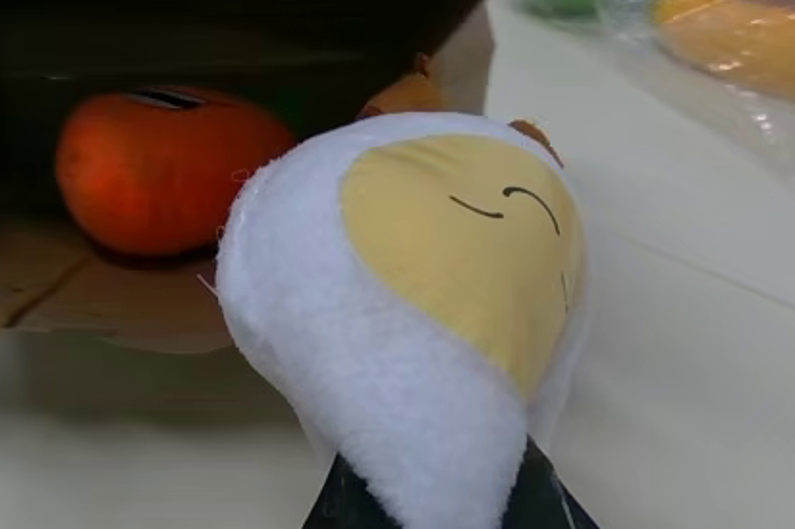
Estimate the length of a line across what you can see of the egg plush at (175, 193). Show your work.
Actual size ≈ 4.8 cm
Opposite edges: (175, 87), (175, 253)
Size in the image = 253 − 87 = 166 px
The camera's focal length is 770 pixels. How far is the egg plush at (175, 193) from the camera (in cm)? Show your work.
Depth = focal length × actual size / size in the image = 770 × 4.8 / 166 = 22.3 cm
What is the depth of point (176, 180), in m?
0.207
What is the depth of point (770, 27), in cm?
35.7
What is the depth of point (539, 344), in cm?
9.1
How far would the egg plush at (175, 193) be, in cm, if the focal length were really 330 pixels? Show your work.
Depth = focal length × actual size / size in the image = 330 × 4.8 / 166 = 9.5 cm
